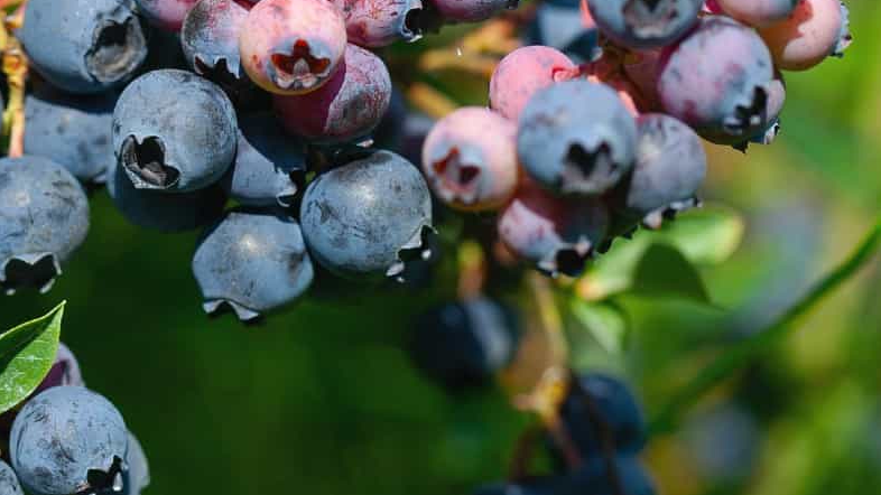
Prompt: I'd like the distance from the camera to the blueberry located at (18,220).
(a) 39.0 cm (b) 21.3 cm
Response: (b) 21.3 cm

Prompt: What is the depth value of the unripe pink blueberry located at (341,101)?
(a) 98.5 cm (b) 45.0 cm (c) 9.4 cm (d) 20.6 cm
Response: (d) 20.6 cm

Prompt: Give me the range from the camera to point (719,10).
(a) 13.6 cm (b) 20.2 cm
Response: (b) 20.2 cm

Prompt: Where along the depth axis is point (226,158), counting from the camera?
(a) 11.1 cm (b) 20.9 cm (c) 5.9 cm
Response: (b) 20.9 cm

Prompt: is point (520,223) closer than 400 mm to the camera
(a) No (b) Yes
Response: (b) Yes

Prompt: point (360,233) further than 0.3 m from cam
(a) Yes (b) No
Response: (b) No

